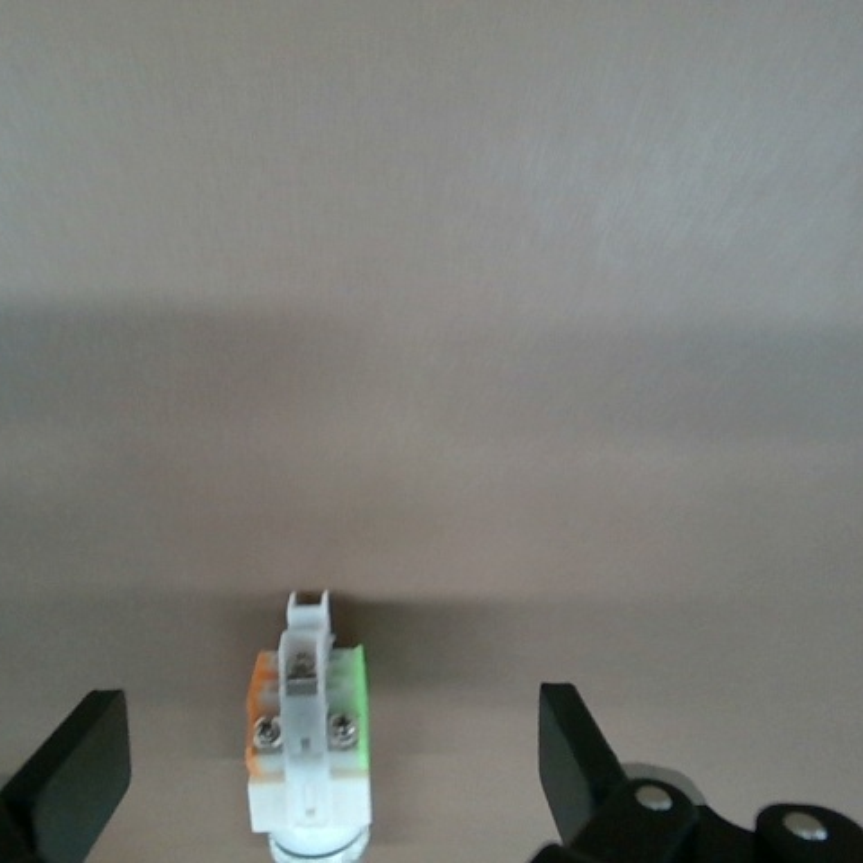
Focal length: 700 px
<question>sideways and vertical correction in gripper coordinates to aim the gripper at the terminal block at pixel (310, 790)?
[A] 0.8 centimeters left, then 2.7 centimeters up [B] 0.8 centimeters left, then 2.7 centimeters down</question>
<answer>B</answer>
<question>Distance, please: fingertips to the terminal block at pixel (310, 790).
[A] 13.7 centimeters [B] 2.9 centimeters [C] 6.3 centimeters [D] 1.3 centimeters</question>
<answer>B</answer>
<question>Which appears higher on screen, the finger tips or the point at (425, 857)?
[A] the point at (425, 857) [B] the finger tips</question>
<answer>B</answer>
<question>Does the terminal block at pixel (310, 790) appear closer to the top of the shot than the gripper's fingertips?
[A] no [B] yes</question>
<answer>A</answer>
